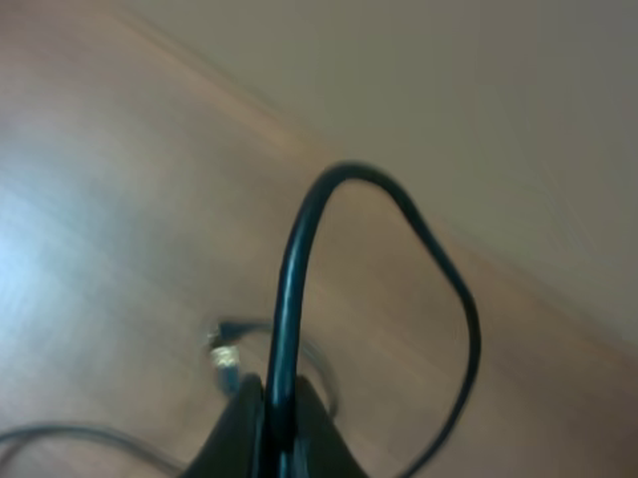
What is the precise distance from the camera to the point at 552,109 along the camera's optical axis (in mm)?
344

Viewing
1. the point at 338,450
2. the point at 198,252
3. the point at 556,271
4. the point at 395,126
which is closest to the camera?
the point at 338,450

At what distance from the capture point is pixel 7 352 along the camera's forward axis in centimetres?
30.3

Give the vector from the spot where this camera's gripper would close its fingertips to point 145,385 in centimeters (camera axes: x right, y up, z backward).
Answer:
(-12.6, -8.0, -23.0)

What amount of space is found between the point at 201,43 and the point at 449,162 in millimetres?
297

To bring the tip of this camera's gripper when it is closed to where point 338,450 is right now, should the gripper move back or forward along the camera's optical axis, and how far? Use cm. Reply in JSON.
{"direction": "back", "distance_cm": 3.2}

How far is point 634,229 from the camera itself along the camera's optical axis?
0.381 meters

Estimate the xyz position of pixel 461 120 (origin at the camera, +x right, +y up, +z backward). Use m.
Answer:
(0.122, 0.103, -0.385)

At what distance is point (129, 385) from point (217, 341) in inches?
3.00

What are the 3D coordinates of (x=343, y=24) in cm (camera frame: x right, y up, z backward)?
(2.0, 18.5, -37.2)

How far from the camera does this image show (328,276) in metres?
0.421

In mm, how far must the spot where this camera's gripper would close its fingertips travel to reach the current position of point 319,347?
296

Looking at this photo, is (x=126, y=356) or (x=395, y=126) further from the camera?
(x=395, y=126)

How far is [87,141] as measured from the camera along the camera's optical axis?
1.337 ft

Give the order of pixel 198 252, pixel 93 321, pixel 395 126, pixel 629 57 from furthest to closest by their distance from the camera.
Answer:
pixel 395 126, pixel 198 252, pixel 93 321, pixel 629 57

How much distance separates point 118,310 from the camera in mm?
344

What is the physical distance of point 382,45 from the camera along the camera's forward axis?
37.0 cm

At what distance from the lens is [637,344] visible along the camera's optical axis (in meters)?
0.471

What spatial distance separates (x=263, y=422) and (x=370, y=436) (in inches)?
12.52

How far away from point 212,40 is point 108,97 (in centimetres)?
12.8

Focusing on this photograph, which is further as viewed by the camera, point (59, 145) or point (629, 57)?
point (59, 145)

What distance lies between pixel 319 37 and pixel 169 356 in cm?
30.9

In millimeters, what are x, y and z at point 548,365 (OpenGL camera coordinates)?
(227, -127, -452)

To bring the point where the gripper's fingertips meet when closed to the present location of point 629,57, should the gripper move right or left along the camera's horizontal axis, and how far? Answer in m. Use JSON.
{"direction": "right", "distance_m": 0.210}

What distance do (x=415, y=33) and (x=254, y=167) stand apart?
0.200m

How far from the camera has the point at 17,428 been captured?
284 millimetres

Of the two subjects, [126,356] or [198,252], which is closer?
[126,356]
